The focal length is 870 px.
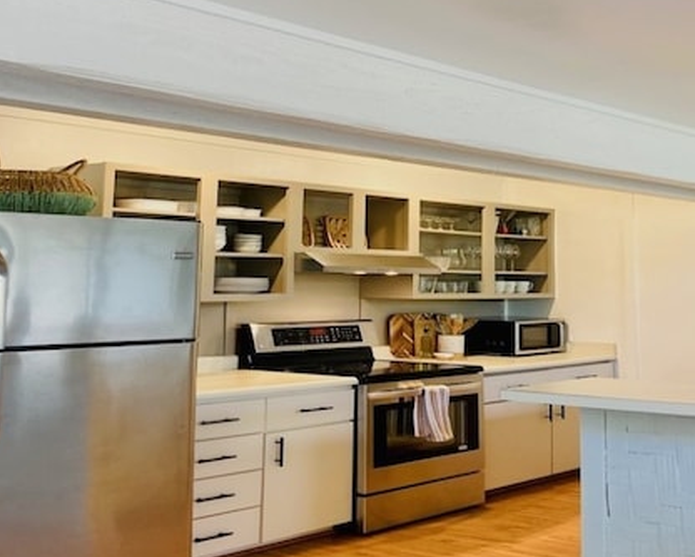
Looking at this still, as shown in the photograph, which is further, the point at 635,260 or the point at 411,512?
the point at 635,260

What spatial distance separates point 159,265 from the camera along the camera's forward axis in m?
3.59

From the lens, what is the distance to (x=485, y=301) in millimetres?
6704

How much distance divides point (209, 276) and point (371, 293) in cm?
149

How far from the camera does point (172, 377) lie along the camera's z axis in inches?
143

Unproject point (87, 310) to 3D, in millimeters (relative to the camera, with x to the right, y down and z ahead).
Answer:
(-1003, 120, 3384)

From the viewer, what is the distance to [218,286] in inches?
184

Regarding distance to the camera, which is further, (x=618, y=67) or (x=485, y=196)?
(x=485, y=196)

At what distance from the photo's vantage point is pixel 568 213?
6.72 m

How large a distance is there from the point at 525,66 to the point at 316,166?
7.84ft

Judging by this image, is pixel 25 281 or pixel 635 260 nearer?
pixel 25 281

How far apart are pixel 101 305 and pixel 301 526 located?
1.69 meters

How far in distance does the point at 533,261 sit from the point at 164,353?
3.76 metres

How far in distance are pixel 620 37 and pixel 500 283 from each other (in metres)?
3.76

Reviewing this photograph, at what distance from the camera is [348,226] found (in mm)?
5358

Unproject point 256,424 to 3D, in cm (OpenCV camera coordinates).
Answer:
(-44, 70, 426)

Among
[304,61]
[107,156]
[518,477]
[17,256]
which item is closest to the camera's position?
[304,61]

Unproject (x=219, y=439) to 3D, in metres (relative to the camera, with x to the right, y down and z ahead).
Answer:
(-0.59, 0.74, 4.09)

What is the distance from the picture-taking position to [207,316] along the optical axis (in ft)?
16.0

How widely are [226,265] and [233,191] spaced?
1.40 ft

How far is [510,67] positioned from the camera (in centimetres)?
313

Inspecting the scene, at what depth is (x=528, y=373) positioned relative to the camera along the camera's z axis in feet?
19.0

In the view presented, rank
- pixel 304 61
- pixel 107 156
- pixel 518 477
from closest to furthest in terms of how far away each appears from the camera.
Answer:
pixel 304 61 → pixel 107 156 → pixel 518 477
